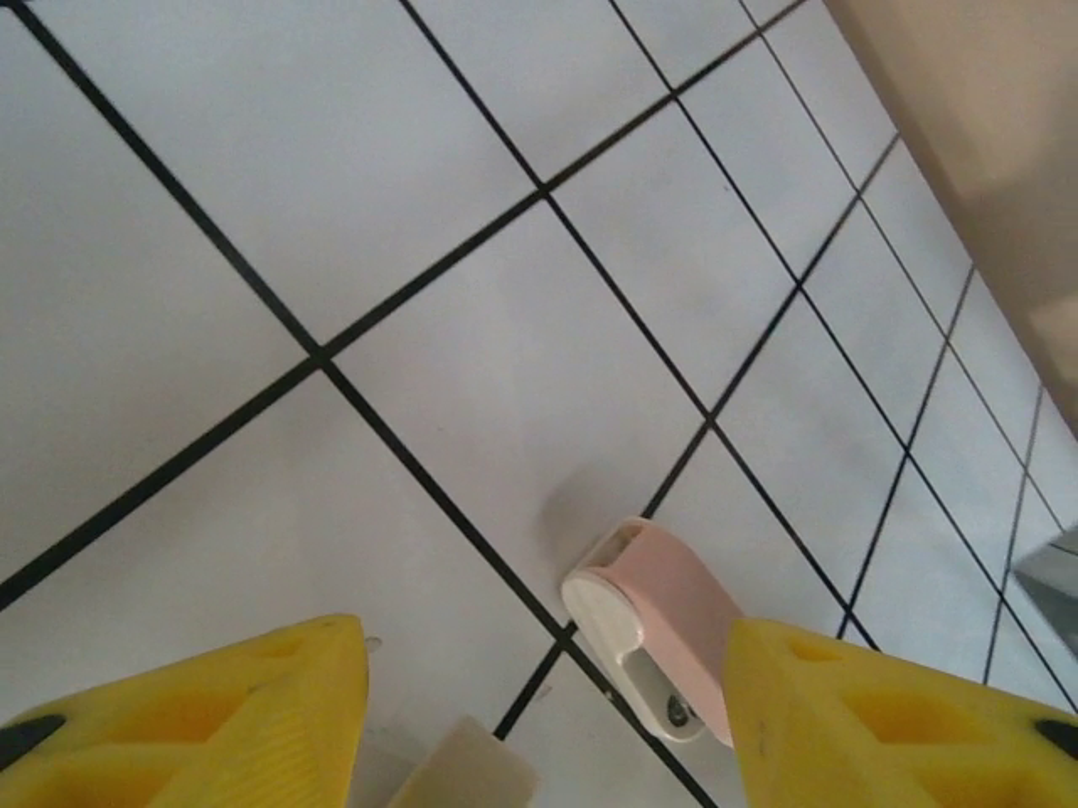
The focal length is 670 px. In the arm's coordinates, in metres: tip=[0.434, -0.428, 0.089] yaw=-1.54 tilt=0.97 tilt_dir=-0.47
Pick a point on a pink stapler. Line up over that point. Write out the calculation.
Pink stapler: pixel (645, 601)
Going straight down, the gripper lands at: (353, 647)
Offset right in the picture ≈ 0.063 m
Offset up in the picture ≈ 0.011 m
Picture right, in the arm's axes = (cos(yaw), sin(yaw)) = (cos(-1.54), sin(-1.54)) = (0.031, -1.000)
Picture up, in the arm's axes = (-sin(yaw), cos(yaw)) = (1.000, 0.031)
Move = offset right · picture right + offset up · picture up = 0.063 · (0.031, -1.000) + 0.011 · (1.000, 0.031) = (0.013, -0.063) m
Target = tip + move = (0.434, -0.428) + (0.013, -0.063) = (0.447, -0.491) m
Distance to move = √(0.013² + (-0.063)²) = 0.064 m
Lined up before the move (within 0.02 m)? 0.064 ≥ 0.02, so no
